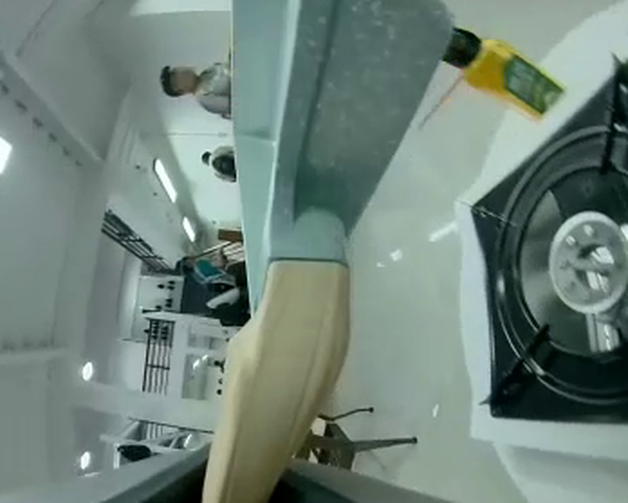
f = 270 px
Estimate the distance between the camera and the surface at [29, 435]. Answer in feet.
3.8

Where along the depth axis is the surface at [53, 318], counting from the camera? Answer in feet.
5.8

Looking at this photo, what's the depth of the surface at [15, 307]? Answer in feet.
4.2

Could you estimate how far the surface at [417, 222] is from the camera? Answer in feet.
5.8

Which is closer: the surface at [33, 379], the surface at [89, 217]?
surface at [33, 379]

